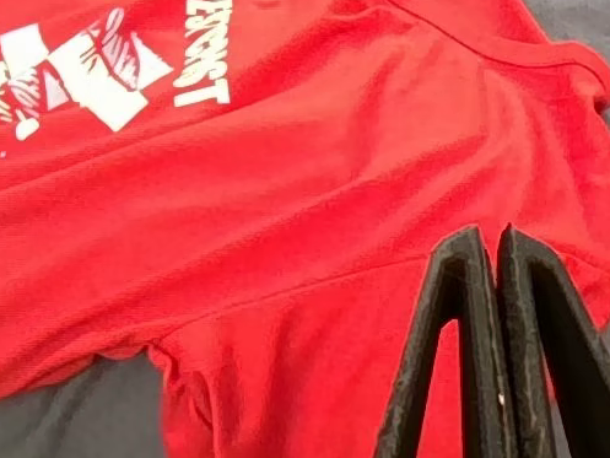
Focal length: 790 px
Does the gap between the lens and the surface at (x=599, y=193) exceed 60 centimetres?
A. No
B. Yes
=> A. No
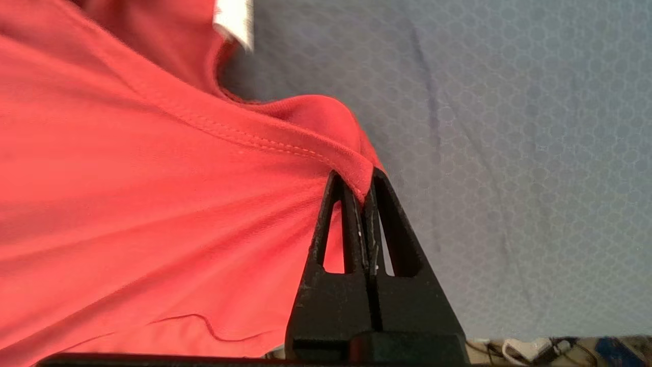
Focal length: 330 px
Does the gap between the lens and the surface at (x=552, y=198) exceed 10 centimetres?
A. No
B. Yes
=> B. Yes
